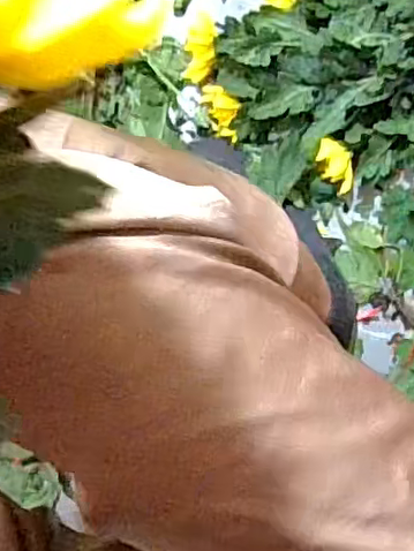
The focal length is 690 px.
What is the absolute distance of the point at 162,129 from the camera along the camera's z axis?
0.694 metres

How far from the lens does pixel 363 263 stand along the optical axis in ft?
2.334

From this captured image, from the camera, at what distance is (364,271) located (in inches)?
27.98

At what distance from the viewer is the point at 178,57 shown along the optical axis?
0.702m

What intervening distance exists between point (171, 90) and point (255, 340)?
0.454 m

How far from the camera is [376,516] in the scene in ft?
0.998

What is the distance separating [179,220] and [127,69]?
1.420 ft

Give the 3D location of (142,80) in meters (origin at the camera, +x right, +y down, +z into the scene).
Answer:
(-0.064, -0.194, 0.684)

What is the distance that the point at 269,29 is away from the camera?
26.49 inches

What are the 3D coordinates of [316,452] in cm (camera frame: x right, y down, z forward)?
(4.7, 7.6, 29.3)

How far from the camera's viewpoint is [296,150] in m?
0.668

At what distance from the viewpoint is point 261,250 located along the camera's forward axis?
15.81 inches

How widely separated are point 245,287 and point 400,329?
18.00 inches

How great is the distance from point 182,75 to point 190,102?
0.028m

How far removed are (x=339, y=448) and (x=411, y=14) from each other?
555 millimetres

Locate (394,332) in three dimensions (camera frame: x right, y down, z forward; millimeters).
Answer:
(197, 60, 716)

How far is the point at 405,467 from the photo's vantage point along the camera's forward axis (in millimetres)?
317
